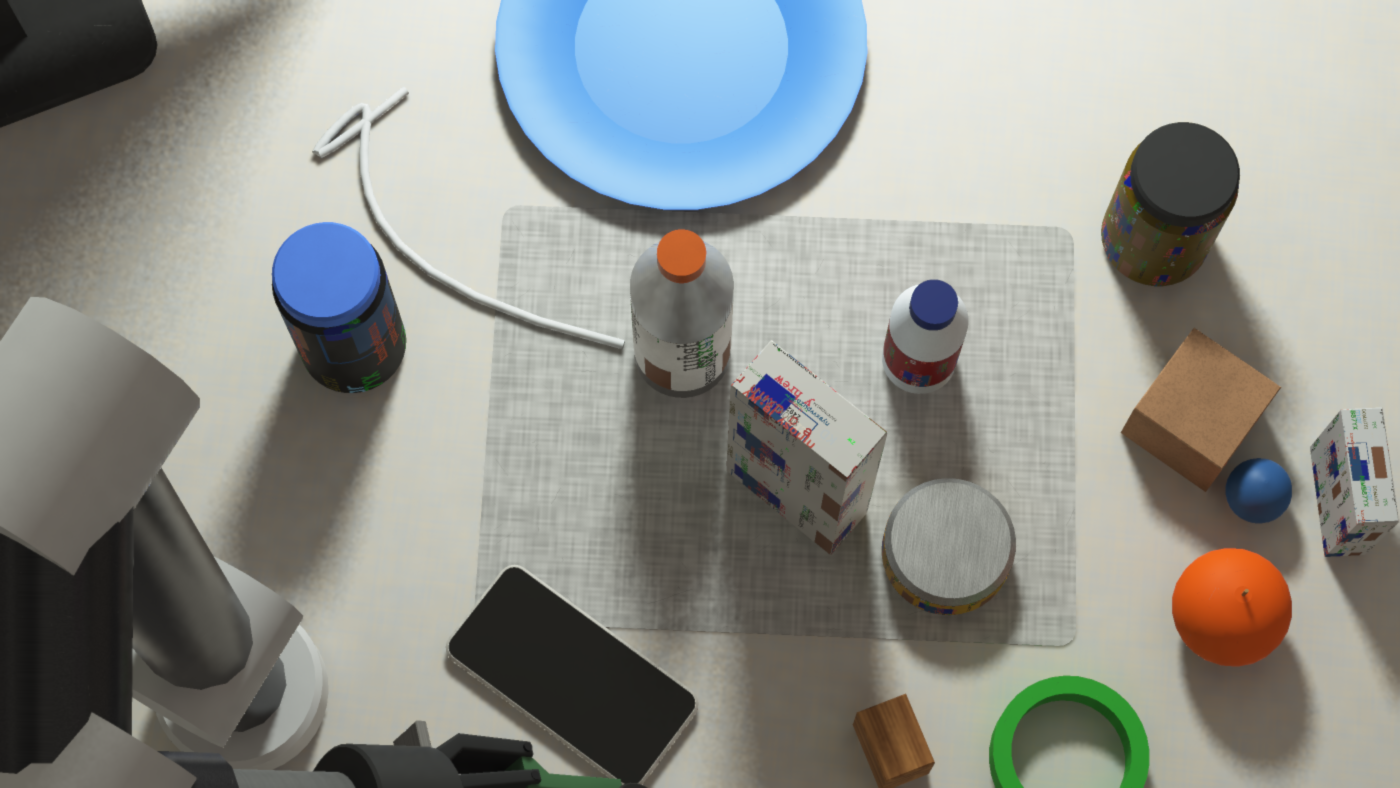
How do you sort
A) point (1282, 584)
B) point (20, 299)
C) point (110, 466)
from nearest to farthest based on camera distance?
point (110, 466), point (1282, 584), point (20, 299)

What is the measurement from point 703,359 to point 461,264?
0.202m

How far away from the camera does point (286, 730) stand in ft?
5.070

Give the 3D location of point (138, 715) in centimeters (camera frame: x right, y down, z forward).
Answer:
(-36.1, 20.7, 158.3)

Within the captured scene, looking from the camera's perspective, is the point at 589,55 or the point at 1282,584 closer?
the point at 1282,584

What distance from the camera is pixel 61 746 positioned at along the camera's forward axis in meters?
0.985

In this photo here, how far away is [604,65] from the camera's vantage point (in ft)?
5.649

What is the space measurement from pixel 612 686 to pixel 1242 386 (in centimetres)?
45.2

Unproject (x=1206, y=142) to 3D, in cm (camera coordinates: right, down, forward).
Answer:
(32.5, -16.2, 158.1)

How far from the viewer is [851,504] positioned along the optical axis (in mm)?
1534

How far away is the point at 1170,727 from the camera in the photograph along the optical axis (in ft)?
5.194

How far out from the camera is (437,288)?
1.675 meters

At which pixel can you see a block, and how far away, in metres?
[893, 742], 1.535 metres

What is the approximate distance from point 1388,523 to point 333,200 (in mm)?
733

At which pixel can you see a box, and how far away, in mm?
(802, 447), 1459 mm

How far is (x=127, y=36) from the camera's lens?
67.80 inches

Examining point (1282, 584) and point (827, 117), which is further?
point (827, 117)

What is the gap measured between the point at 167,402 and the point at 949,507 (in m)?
0.709

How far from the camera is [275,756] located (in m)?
1.544
